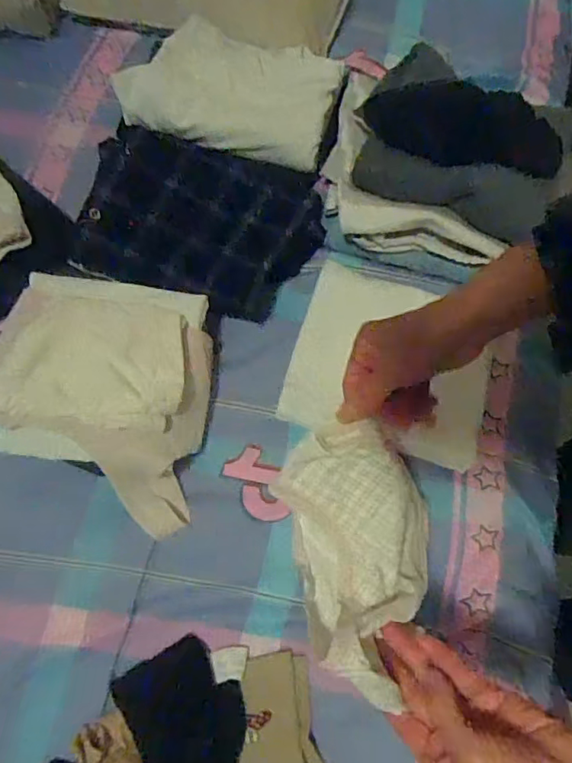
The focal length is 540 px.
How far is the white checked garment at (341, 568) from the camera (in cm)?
41.2
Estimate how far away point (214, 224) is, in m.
0.656
